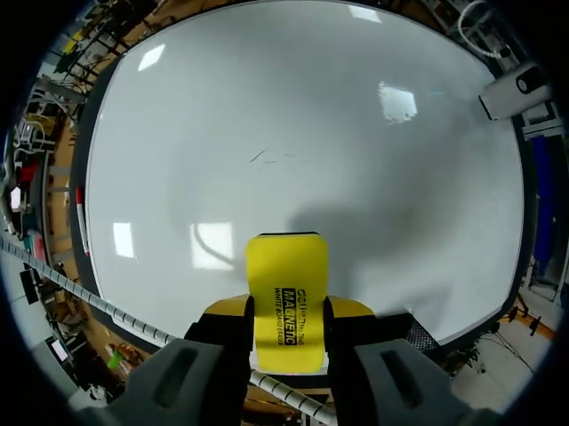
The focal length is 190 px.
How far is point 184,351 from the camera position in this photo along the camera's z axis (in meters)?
0.05

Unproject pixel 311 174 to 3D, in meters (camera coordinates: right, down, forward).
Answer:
(0.021, -0.039, 0.168)

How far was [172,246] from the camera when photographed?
0.18 meters

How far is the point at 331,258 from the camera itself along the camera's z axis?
0.17m

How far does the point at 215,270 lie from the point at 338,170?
158mm

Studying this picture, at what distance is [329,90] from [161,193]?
21.7cm

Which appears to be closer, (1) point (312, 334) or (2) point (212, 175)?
(1) point (312, 334)

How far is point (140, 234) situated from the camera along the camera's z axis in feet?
0.60

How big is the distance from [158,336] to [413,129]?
0.45 m

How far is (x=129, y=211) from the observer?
0.596 feet

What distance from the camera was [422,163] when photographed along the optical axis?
161 millimetres

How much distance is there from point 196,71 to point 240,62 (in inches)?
2.39

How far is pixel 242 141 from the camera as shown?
169 millimetres

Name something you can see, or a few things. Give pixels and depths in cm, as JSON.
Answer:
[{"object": "eraser", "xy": [286, 267], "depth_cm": 10.4}]

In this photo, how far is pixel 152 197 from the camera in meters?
0.18

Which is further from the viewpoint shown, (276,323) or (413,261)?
(413,261)

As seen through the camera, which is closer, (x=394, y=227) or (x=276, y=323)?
(x=276, y=323)

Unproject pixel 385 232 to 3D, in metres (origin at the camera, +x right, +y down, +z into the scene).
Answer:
(0.096, 0.015, 0.169)
